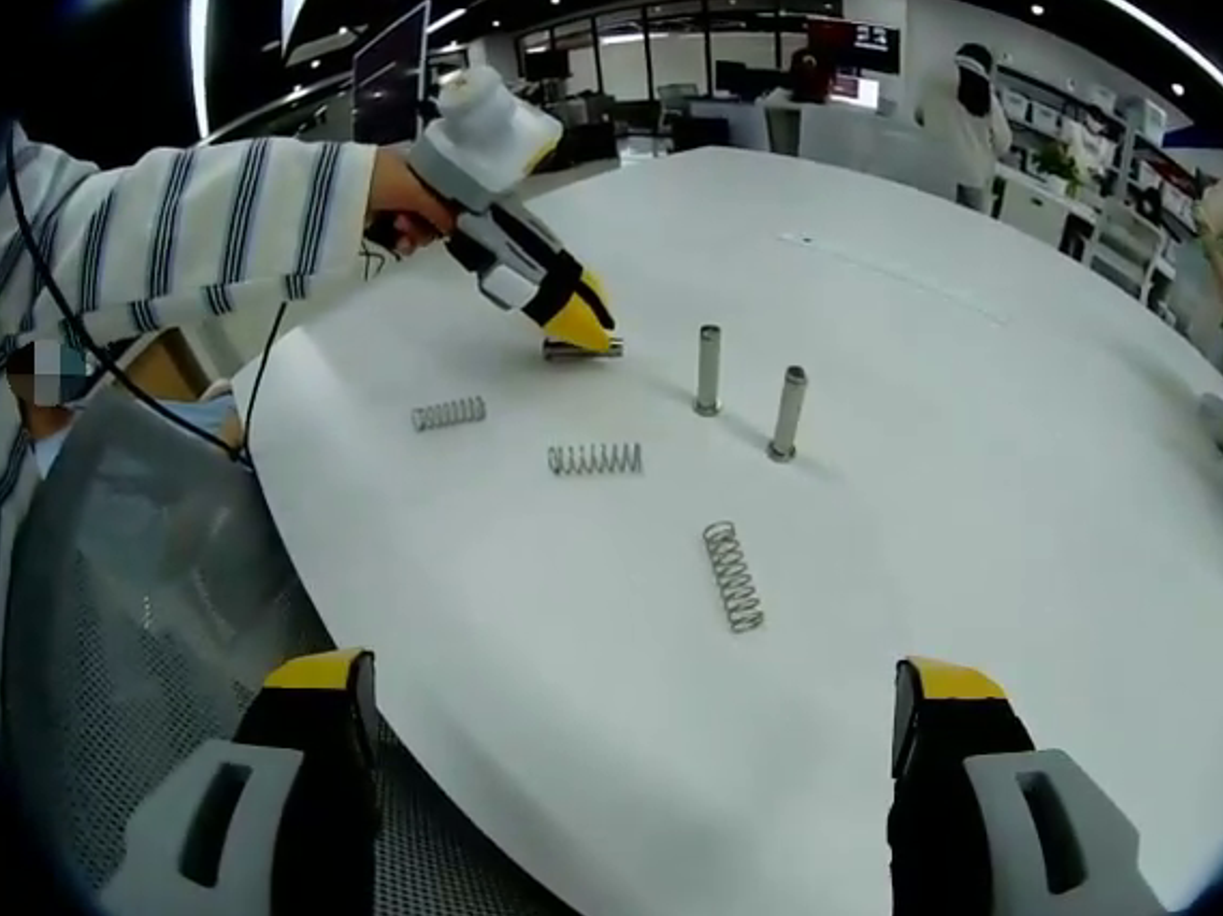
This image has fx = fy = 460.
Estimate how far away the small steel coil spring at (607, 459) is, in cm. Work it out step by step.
Physical size ≈ 5.4 cm
Endpoints: (549, 459), (641, 459)
Apparent size = 641 - 549 = 92 px
Distance from the camera = focal length * physical size / apparent size = 460 * 5.4 / 92 = 27.0 cm
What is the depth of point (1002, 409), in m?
0.264
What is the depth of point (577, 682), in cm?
18.0
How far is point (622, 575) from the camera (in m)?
0.214
